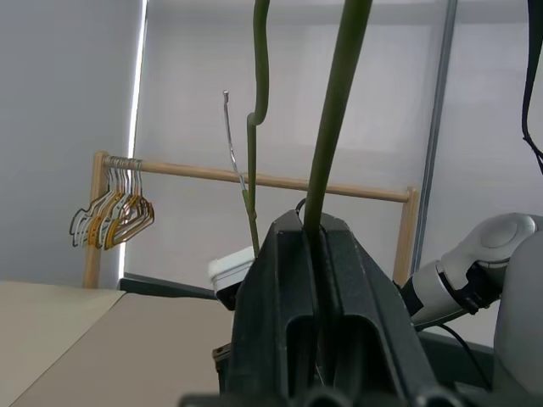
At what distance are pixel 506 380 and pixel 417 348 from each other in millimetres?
319

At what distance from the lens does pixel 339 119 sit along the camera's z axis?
64 millimetres

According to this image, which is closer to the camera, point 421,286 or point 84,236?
point 421,286

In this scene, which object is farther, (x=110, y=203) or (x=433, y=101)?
(x=433, y=101)

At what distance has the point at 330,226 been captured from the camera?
0.078 meters

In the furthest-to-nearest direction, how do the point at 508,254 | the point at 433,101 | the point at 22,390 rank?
the point at 433,101, the point at 22,390, the point at 508,254

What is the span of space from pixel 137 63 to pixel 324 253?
1463 mm

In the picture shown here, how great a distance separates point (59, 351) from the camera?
535 mm

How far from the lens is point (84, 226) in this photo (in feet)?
2.346

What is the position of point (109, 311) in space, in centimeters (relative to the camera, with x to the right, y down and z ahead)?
(-34.4, 22.1, 70.7)

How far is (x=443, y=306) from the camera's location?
0.367 metres

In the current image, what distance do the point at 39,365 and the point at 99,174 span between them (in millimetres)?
439

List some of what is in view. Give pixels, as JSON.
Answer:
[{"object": "wire", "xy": [336, 109]}]

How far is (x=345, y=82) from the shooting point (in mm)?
60

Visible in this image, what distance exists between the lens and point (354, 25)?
5.6cm

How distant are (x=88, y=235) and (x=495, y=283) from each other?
28.23 inches

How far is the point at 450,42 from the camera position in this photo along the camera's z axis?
1145mm

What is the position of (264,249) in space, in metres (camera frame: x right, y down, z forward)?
(-0.002, 0.010, 0.076)
